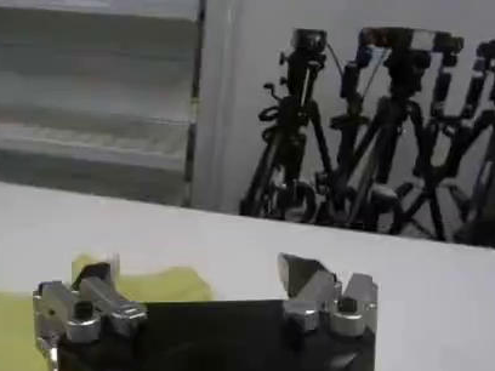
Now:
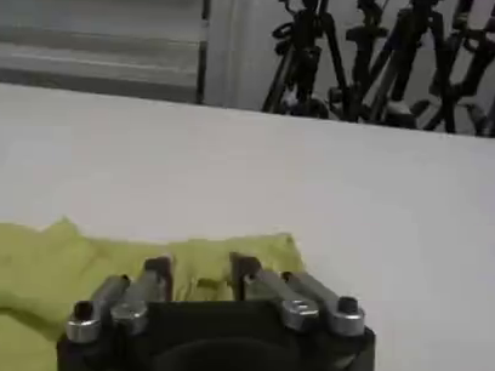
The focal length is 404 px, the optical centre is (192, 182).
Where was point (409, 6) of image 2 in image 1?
[388, 95]
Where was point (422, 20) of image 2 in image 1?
[402, 109]
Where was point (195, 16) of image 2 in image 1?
[183, 98]
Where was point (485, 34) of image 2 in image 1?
[461, 121]
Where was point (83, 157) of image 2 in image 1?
[64, 277]
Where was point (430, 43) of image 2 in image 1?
[410, 129]
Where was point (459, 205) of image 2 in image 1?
[463, 338]
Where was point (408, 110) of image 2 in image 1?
[393, 193]
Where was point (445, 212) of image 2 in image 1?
[450, 349]
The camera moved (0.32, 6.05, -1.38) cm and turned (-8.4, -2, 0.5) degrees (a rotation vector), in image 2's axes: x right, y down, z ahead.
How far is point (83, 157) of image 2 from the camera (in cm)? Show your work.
Same point in image 1: (64, 277)
Lens distortion: small
With the camera's turn undone = (64, 277) rotated by (8.4, 2, -0.5) degrees = (83, 217)
Shift in y = 217 - 157 = 60 px
Pixels from centre = 217 - 182 = 35 px
Depth = (focal length * move down - pixels from centre * move ahead) / shift = (404 * 6.05 - 35 * (-1.38)) / 60 = (2444.2 - (-48.3)) / 60 = 2492.5 / 60 = 41.5 cm
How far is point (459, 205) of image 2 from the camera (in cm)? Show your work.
Same point in image 1: (463, 338)
Lens distortion: small
With the camera's turn undone = (463, 338) rotated by (8.4, 2, -0.5) degrees = (472, 274)
Shift in y = 274 - 205 = 69 px
Pixels from centre = 274 - 182 = 92 px
Depth = (focal length * move down - pixels from centre * move ahead) / shift = (404 * 6.05 - 92 * (-1.38)) / 69 = (2444.2 - (-126.96)) / 69 = 2571.16 / 69 = 37.3 cm
